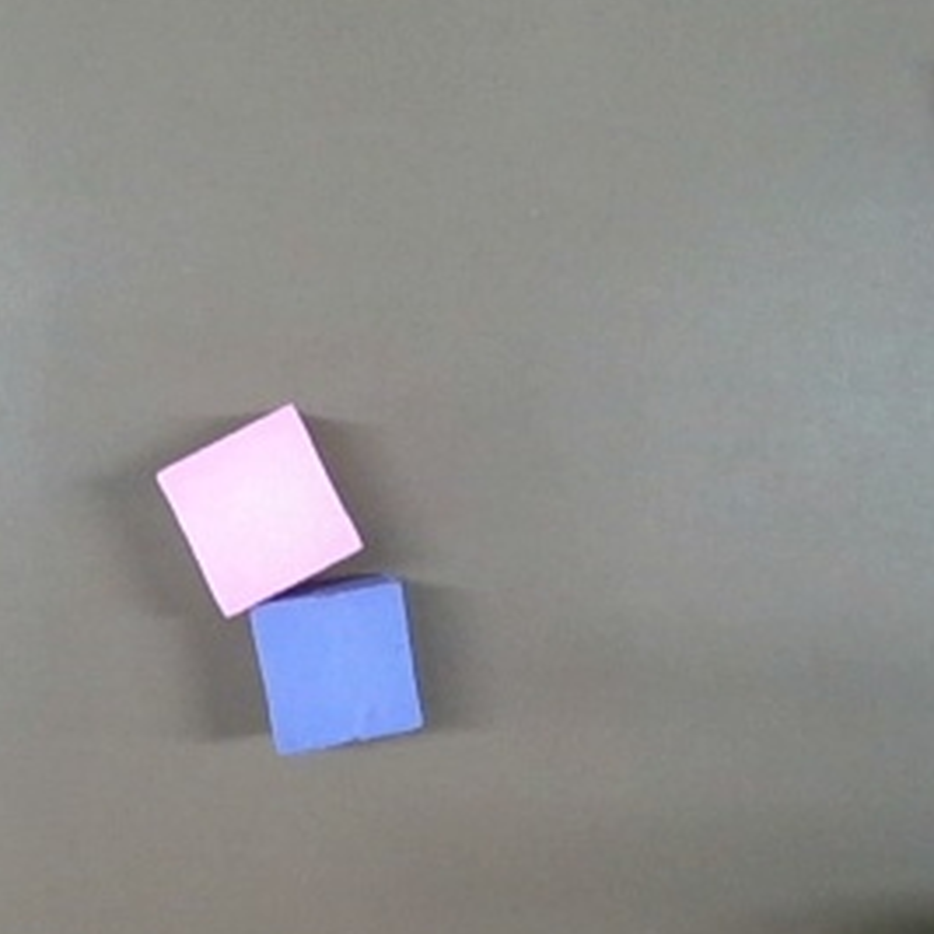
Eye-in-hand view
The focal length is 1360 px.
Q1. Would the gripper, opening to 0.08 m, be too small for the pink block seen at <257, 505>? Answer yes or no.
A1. no

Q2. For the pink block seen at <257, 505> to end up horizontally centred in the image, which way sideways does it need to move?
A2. right

